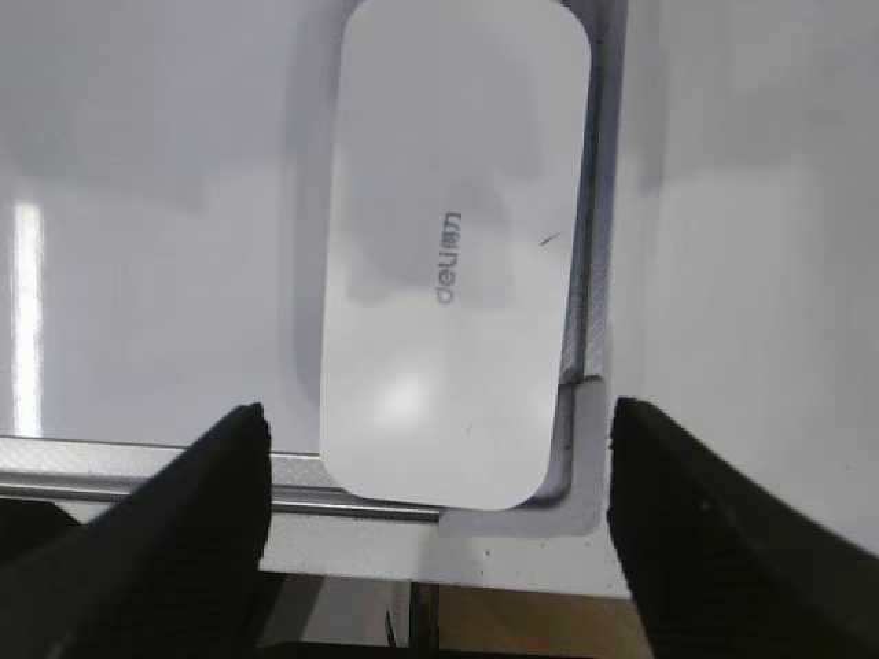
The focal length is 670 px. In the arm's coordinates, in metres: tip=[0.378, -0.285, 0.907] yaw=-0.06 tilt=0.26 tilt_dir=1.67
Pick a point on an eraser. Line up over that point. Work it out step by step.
Eraser: at (447, 247)
Going straight down, the gripper lands at: (440, 371)
Offset right in the image ≈ 0.002 m
Offset up in the image ≈ 0.031 m
Image right, in the arm's axes = (cos(yaw), sin(yaw)) = (cos(-0.06), sin(-0.06)) = (0.998, -0.060)
Image up, in the arm's axes = (-sin(yaw), cos(yaw)) = (0.060, 0.998)
Move = offset right × image right + offset up × image up = 0.002 × (0.998, -0.060) + 0.031 × (0.060, 0.998) = (0.004, 0.031) m
New position = tip + move = (0.378, -0.285) + (0.004, 0.031) = (0.382, -0.254) m
Distance to move = √(0.004² + 0.031²) = 0.031 m
Lined up already (within 0.02 m)? 0.031 ≥ 0.02, so no
